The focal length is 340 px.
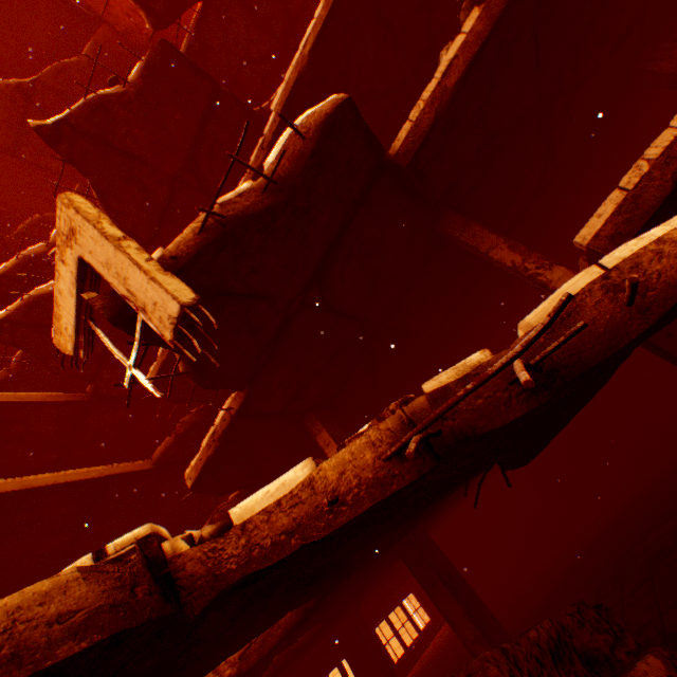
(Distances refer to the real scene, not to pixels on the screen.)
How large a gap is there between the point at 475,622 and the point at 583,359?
539 centimetres

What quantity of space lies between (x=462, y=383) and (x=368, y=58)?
7.64 metres

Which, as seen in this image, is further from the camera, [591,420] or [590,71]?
[591,420]

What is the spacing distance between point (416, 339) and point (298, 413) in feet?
11.8

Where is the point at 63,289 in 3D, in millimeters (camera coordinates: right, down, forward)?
(-2639, -473, 3254)

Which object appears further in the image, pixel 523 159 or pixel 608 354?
pixel 523 159

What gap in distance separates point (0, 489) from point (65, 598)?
982 cm

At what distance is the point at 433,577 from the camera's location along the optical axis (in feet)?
18.3

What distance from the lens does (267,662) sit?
16.8 ft

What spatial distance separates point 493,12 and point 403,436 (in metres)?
5.20

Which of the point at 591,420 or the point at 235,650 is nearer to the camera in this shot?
the point at 235,650

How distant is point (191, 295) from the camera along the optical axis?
252cm

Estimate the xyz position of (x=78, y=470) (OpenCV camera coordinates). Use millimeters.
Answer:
(-6917, 3508, 9016)

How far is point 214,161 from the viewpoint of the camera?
29.8 feet

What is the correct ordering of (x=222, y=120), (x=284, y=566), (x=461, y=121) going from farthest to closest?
(x=222, y=120)
(x=461, y=121)
(x=284, y=566)

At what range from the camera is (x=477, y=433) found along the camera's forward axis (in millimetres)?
1767

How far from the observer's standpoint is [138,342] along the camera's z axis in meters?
2.96

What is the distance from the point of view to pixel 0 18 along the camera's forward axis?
36.2ft

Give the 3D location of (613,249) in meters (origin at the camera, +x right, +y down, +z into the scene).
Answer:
(2.46, -0.80, 3.03)

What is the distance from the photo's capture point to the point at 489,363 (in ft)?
6.45

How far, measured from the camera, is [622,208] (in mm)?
3021

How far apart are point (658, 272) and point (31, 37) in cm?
1862

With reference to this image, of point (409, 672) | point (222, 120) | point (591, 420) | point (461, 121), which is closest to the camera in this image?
point (461, 121)
